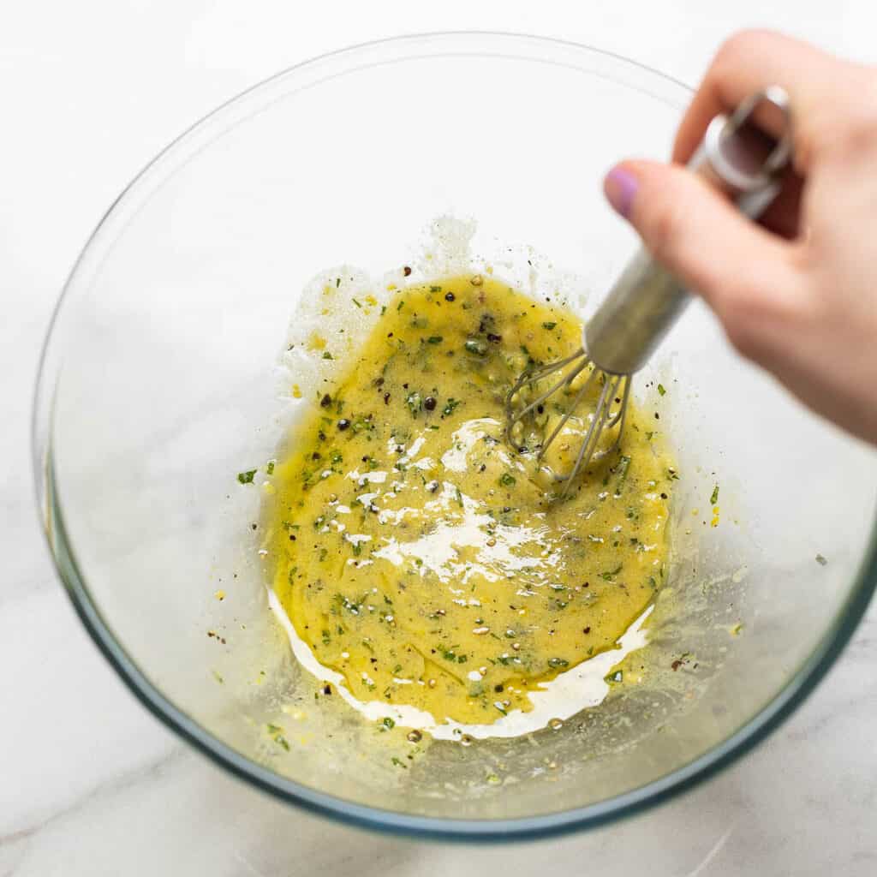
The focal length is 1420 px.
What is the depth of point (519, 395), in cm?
48.3
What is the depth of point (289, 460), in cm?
47.1
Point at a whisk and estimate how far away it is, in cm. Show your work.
Position in the image: (649, 293)
Endpoints: (537, 458), (786, 97)
Size in pixels = √((786 - 537)² + (458 - 97)²) = 439 px
True size ≈ 10.8 cm
Depth = focal length × true size / size in pixels = 1420 × 10.8 / 439 = 34.9 cm
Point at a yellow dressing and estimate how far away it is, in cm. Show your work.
Position in the image: (461, 515)
Endpoints: (443, 280), (474, 722)
Size in pixels = √((474 - 443)² + (722 - 280)²) = 443 px
True size ≈ 14.4 cm
Depth = focal length × true size / size in pixels = 1420 × 14.4 / 443 = 46.2 cm
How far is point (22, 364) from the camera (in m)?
0.470
